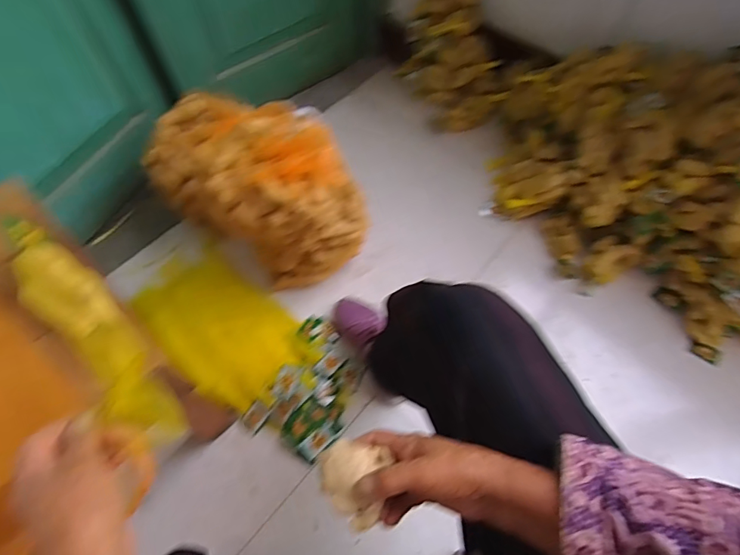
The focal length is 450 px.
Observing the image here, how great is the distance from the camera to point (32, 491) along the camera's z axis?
0.326 m

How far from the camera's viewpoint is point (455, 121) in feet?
4.013

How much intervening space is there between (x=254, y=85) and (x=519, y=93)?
806mm

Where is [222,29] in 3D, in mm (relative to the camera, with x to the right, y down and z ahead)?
(-358, -604, 1103)

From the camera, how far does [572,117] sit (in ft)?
3.464

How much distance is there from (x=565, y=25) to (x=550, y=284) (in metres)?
0.773

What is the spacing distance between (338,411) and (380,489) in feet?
1.666

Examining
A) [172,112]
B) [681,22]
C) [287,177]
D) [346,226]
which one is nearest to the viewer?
[287,177]

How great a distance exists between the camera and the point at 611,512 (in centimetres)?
31.7

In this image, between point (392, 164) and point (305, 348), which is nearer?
point (305, 348)

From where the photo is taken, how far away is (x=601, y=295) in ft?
3.257

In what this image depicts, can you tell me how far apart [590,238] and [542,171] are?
19.3 cm

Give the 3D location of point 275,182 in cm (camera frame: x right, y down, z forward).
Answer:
(-15.2, -15.5, 73.3)

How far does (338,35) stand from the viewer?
4.693 ft

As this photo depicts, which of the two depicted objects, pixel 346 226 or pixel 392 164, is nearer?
pixel 346 226

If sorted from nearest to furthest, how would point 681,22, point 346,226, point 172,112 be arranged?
point 346,226, point 172,112, point 681,22

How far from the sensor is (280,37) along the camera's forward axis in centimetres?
127.4

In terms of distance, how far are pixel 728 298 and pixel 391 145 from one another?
34.96 inches

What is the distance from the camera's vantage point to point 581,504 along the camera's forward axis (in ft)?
1.074

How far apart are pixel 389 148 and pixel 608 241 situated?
637 millimetres

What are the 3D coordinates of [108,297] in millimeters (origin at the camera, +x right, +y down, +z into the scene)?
(-292, 22, 514)

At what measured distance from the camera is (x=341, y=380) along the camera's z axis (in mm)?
885

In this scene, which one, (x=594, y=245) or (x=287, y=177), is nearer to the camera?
(x=287, y=177)
